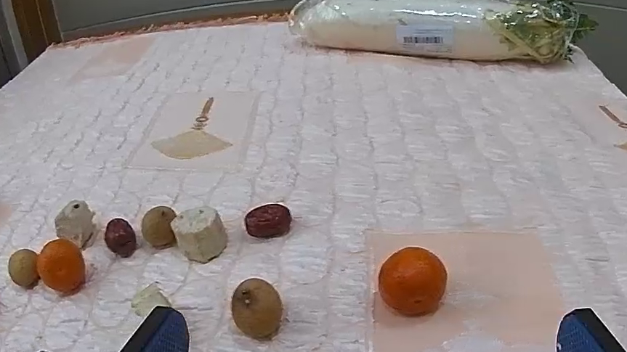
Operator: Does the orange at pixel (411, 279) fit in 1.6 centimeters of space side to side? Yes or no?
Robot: No
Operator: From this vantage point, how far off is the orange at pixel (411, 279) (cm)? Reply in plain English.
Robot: The estimated depth of the orange at pixel (411, 279) from the camera is 20.9 centimeters.
